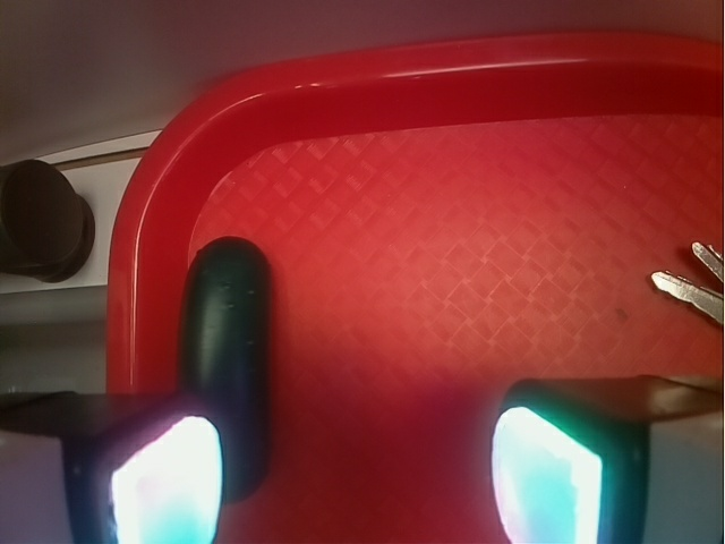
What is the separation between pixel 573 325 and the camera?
0.338ft

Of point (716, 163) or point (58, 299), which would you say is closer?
point (716, 163)

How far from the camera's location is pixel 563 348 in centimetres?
10.3

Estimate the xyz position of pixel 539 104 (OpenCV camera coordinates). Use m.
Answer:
(0.058, -0.051, 0.107)

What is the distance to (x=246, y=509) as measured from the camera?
11.1cm

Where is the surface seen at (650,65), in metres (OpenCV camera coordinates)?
(0.085, -0.059, 0.092)

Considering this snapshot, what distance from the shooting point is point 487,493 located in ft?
0.33

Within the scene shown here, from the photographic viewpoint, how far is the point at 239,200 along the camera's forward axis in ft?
0.41

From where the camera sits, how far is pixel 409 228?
114 millimetres

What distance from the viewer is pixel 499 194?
111mm

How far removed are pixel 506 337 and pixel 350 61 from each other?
9.1 centimetres

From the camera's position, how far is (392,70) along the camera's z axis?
10.3cm

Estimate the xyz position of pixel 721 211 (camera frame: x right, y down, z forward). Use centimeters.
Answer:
(11.2, -2.0, 9.9)

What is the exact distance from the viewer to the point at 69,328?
13.1cm

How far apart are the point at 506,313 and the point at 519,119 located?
5.9cm

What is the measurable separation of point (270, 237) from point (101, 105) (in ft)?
0.25

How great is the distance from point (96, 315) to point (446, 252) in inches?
4.82

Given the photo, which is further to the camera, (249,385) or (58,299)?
(58,299)

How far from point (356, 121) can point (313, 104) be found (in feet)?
0.05
